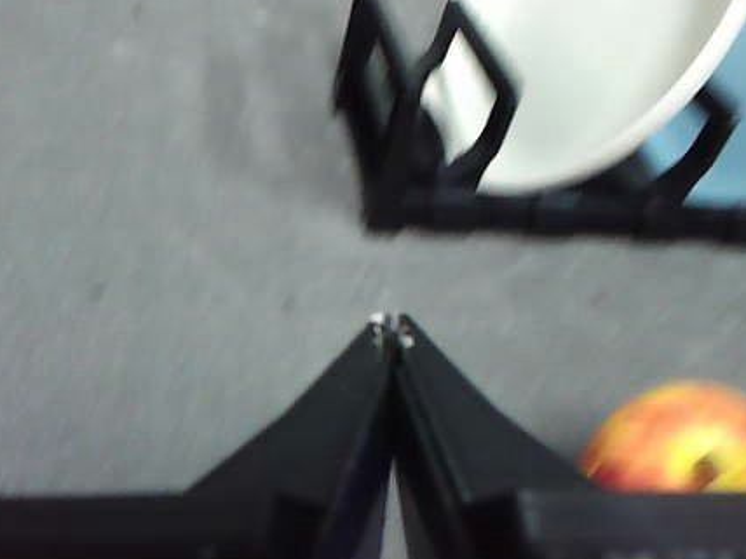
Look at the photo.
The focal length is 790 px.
Relative to the gripper, which way, left or right in the camera view, is the apple's sideways misalignment?
right
If the goal is to get the apple farther from the photo's vertical midline, should I tap its right or left side?
left
